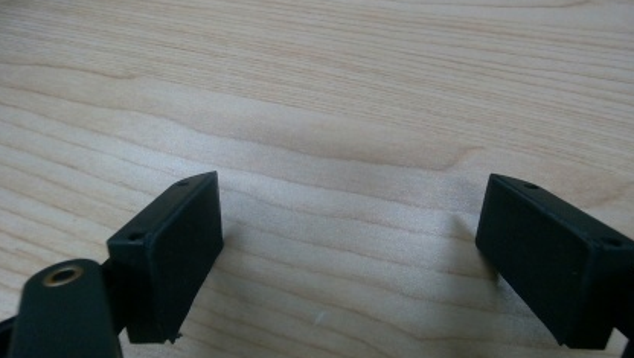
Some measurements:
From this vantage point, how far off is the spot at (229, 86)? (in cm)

approx. 13.8 centimeters

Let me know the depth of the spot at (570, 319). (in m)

approx. 0.065 meters

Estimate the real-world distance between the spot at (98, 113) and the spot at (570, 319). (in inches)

approx. 6.5 inches

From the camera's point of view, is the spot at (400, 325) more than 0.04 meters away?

yes

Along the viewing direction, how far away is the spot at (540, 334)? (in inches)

approx. 3.7 inches

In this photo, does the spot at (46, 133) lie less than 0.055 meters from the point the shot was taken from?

no

